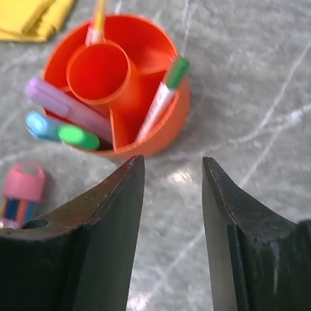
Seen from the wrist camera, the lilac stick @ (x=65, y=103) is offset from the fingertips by 11.3 cm left.
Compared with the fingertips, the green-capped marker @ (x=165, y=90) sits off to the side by 1.1 cm left.
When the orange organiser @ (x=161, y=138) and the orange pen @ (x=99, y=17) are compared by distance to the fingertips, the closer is the orange organiser.
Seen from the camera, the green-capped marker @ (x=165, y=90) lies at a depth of 31.2 cm.
